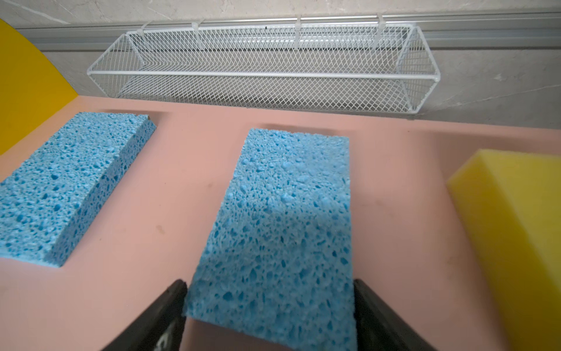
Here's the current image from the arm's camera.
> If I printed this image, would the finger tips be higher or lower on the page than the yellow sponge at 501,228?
Lower.
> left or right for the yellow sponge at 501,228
Right.
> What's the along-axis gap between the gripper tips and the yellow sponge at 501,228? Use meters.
0.010 meters.
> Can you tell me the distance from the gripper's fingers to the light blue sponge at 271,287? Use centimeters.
1.3 centimeters.
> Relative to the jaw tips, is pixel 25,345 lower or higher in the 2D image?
Lower.
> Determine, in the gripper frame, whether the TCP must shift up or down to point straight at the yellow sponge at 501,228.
Up.
